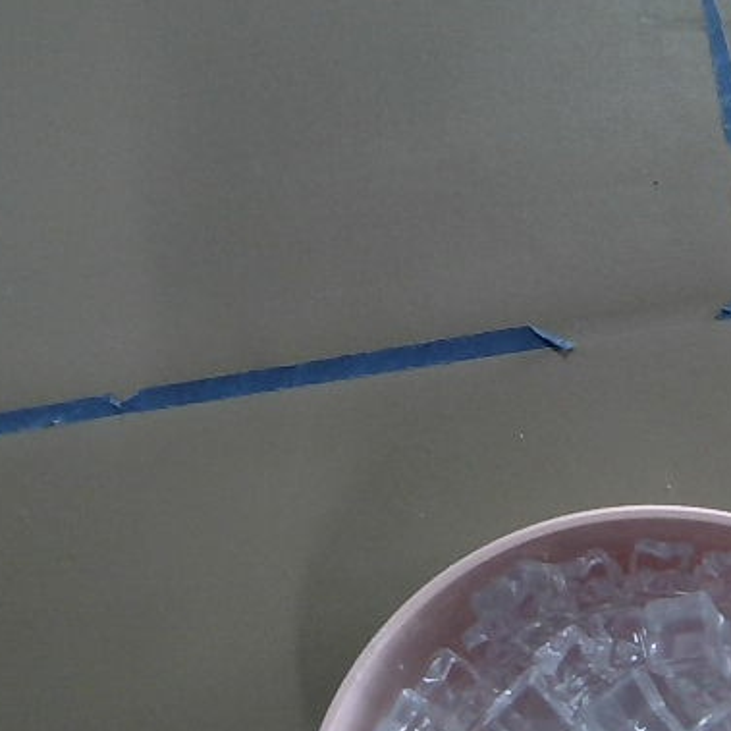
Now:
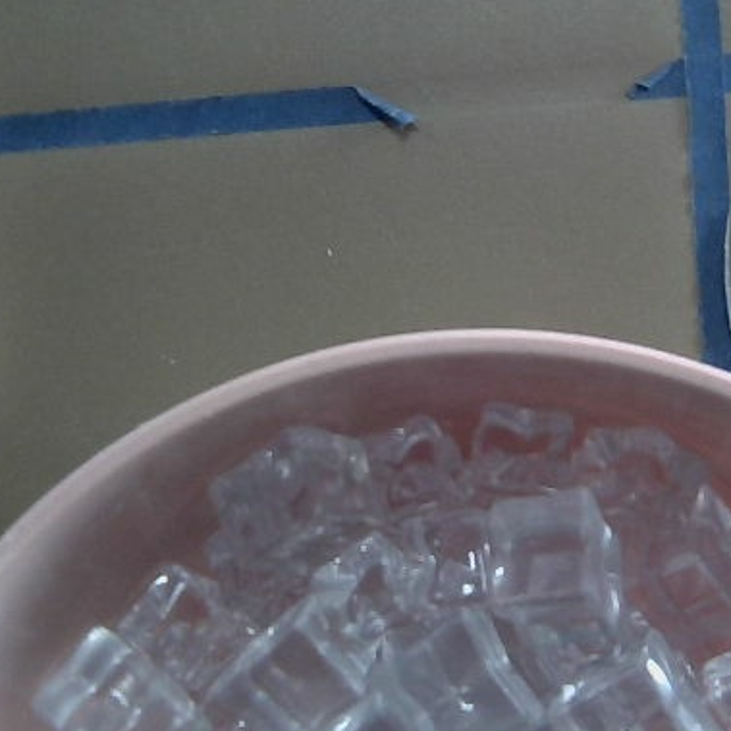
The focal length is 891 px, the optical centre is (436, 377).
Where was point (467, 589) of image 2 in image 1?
[634, 657]
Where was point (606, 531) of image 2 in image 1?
[720, 618]
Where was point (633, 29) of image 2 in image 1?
[716, 273]
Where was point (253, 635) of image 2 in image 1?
[498, 694]
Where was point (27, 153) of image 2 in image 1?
[322, 384]
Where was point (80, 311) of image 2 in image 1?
[360, 485]
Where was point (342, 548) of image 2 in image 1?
[551, 635]
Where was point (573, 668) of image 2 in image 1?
[706, 708]
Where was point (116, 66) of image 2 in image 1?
[375, 325]
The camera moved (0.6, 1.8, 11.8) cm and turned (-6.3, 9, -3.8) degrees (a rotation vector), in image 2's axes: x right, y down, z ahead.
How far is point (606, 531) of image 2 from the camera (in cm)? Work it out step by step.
Same point in image 1: (720, 618)
Lens distortion: small
Corrected for the turn = (720, 618) rotated by (6.3, -9, 3.8) degrees = (555, 522)
Disparity in x = 555 - 606 = -51 px
Pixels from centre = 555 - 436 = 119 px
Depth = (focal length * move right - pixels from centre * move ahead) / disparity = (891 * 0.6 - 119 * 11.8) / (-51) = (534.6 - 1404.2) / (-51) = -869.6 / (-51) = 17.1 cm
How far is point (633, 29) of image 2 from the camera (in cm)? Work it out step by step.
Same point in image 1: (716, 273)
Lens distortion: small
Corrected for the turn = (716, 273) rotated by (6.3, -9, 3.8) degrees = (581, 192)
Disparity in y = 192 - 29 = 163 px
Pixels from centre = 192 - 377 = -185 px
Depth = (focal length * move down - pixels from centre * move ahead) / disparity = (891 * 1.8 - (-185) * 11.8) / 163 = (1603.8 - (-2183)) / 163 = 3786.8 / 163 = 23.2 cm
